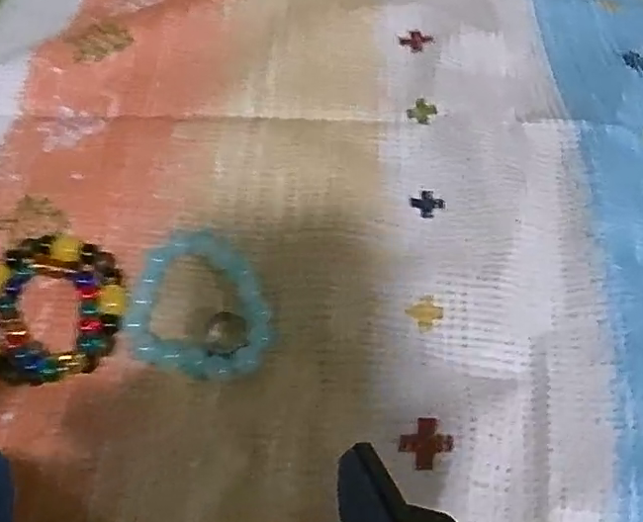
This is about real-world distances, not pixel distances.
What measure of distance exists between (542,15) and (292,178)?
20.9 cm

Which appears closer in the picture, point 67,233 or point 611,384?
point 611,384

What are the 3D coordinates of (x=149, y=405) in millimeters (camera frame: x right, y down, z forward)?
(-67, 57, 229)

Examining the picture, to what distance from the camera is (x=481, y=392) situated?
0.232 meters

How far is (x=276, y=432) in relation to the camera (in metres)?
0.223

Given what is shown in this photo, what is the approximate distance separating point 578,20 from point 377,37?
13.9cm

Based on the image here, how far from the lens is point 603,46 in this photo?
33.8 centimetres

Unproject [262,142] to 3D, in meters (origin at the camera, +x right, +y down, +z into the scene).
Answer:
(-0.028, -0.060, 0.304)

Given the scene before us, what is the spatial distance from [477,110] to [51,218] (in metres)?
0.226

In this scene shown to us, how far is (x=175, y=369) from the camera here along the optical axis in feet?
0.782

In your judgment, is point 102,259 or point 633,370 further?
point 102,259

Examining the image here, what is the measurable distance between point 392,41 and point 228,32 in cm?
9.9

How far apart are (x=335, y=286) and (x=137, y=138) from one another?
0.136 metres

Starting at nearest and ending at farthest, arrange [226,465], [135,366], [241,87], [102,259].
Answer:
1. [226,465]
2. [135,366]
3. [102,259]
4. [241,87]

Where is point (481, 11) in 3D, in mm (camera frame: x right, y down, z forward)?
(107, -157, 356)

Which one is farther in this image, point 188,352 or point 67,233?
point 67,233

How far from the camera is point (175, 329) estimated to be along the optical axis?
0.248 metres

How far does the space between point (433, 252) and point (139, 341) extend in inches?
5.23

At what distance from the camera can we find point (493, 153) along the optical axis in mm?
294

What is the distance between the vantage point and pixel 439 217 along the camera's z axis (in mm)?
278

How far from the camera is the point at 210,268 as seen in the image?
0.264 meters

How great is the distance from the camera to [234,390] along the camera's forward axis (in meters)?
0.234

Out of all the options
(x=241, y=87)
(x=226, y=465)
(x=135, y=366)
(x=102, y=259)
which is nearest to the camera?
(x=226, y=465)
